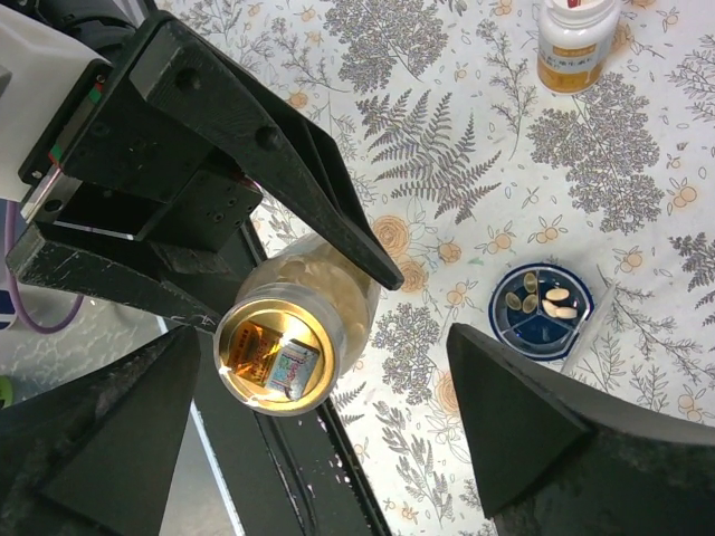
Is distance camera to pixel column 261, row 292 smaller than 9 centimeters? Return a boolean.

false

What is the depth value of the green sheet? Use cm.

This image doesn't seem to have a green sheet in it.

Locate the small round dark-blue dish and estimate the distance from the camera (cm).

column 540, row 312, 38.3 centimeters

